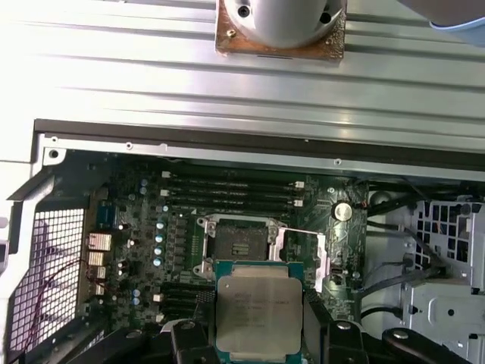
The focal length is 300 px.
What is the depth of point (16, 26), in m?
0.373
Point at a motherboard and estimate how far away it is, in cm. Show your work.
Location: (176, 216)
Edge pixels: (90, 240), (364, 255)
Apparent span = √((364 - 90)² + (255 - 240)²) = 274 px
Actual span ≈ 30.1 cm
Distance from the camera = focal length × actual span / apparent span = 300 × 30.1 / 274 = 33.0 cm
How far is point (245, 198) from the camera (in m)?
0.344
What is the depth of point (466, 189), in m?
0.309
